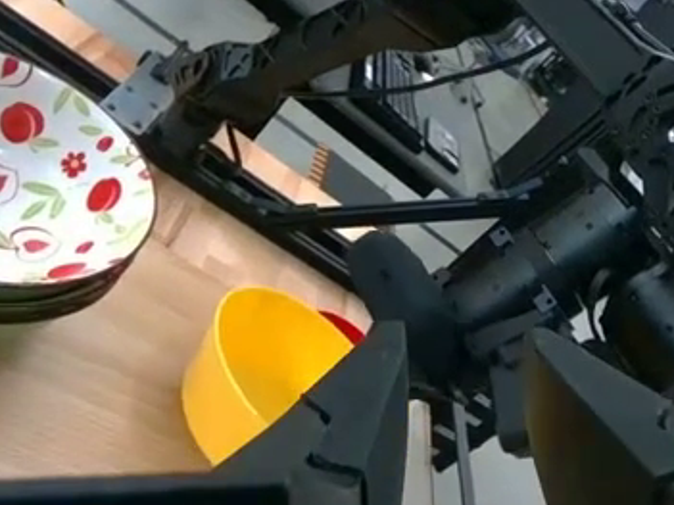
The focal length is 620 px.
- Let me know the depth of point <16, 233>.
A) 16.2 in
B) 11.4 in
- B)
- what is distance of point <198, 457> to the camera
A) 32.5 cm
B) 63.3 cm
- A)
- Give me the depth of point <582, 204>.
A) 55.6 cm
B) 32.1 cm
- B)
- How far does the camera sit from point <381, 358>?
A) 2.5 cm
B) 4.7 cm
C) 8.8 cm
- C)
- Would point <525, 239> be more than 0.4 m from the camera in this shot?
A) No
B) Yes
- A)
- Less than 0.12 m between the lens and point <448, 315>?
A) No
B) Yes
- A)
